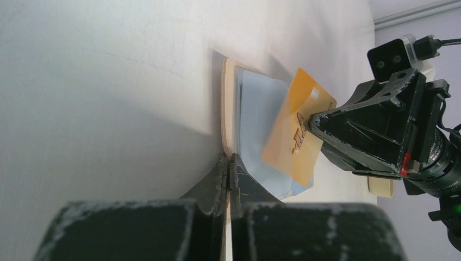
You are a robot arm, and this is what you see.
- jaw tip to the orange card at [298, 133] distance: 7 centimetres
